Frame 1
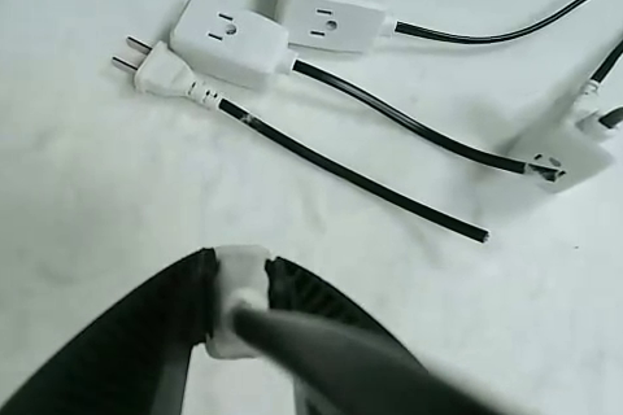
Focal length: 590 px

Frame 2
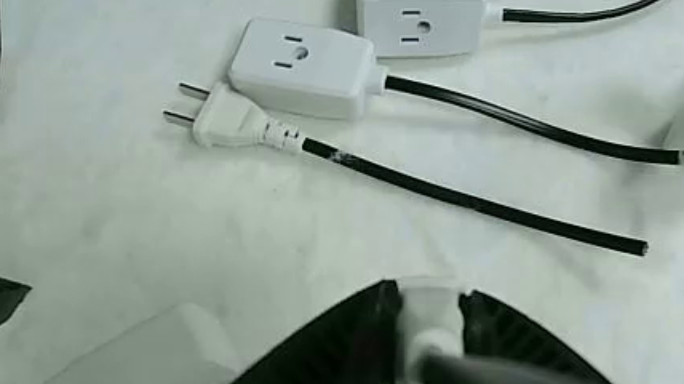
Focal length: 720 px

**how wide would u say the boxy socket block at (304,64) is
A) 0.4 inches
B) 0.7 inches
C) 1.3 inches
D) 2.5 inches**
C

